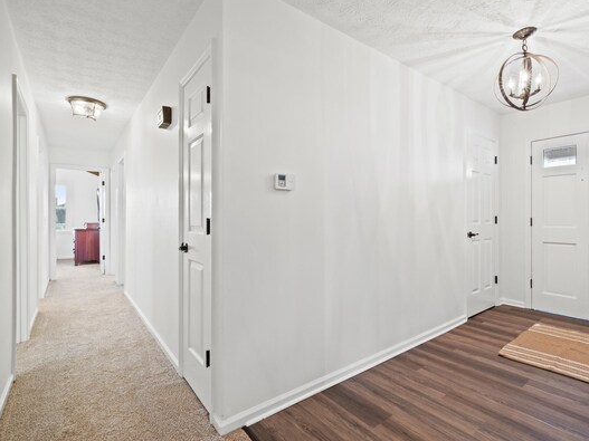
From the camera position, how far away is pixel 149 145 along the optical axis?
349cm

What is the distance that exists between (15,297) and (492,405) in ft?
11.1

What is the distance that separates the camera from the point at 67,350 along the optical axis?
293 centimetres

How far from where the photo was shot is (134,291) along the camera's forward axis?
423 centimetres

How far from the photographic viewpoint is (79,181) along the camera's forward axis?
942 centimetres

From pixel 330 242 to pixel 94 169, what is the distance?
6.06m

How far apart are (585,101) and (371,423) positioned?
4350 mm

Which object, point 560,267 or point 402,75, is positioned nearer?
point 402,75

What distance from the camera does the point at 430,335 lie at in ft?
10.2

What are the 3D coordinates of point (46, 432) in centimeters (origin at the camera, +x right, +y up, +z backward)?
(-137, -118, -183)

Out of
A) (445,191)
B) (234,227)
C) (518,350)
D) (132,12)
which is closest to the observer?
(234,227)

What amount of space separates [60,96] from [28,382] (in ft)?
10.1

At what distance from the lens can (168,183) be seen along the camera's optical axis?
2.79m

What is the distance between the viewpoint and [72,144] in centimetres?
607

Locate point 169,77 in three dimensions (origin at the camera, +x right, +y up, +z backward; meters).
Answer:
(-1.08, 1.25, -2.77)

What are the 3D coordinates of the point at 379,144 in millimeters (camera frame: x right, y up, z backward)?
(716, 640, -2642)

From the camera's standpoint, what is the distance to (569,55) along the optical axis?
2731 millimetres

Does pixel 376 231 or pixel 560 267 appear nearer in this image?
pixel 376 231

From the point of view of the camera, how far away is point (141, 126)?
3.86 m

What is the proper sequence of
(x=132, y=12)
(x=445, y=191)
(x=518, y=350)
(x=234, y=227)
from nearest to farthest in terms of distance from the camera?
(x=234, y=227)
(x=132, y=12)
(x=518, y=350)
(x=445, y=191)

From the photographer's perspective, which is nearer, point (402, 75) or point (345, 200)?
point (345, 200)

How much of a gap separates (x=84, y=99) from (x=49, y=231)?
3.52 m

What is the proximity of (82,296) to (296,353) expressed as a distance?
168 inches
